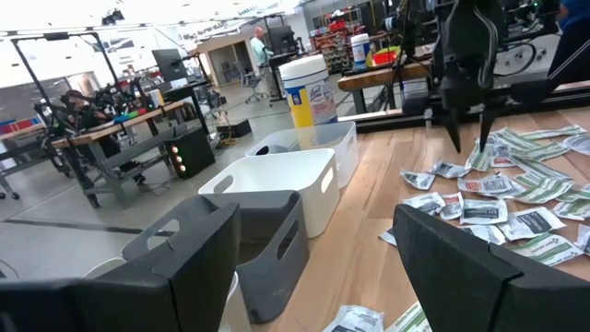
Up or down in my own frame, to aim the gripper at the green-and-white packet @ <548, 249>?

down

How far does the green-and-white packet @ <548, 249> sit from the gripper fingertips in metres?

0.307 m

